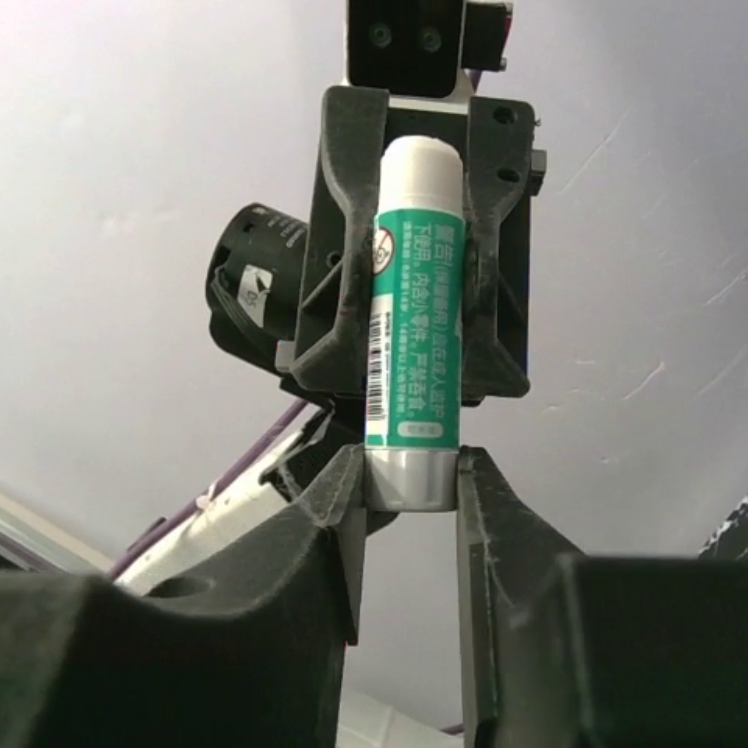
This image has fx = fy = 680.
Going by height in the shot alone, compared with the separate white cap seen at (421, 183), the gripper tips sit lower.
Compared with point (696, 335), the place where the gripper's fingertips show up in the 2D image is lower.
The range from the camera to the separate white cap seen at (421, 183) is 137 mm.
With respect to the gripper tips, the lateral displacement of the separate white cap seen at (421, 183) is 3 mm right.
